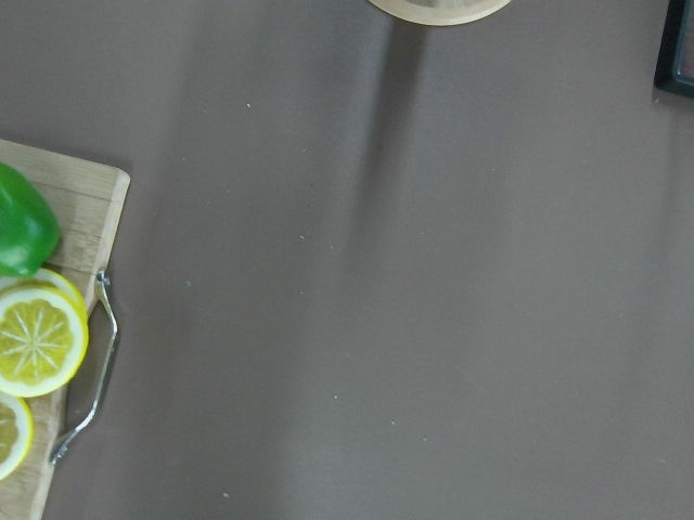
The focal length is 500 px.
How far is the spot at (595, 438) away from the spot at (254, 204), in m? around 0.264 metres
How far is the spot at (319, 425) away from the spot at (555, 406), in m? around 0.151 metres
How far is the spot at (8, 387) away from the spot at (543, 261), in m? around 0.324 metres
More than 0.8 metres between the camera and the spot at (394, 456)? no
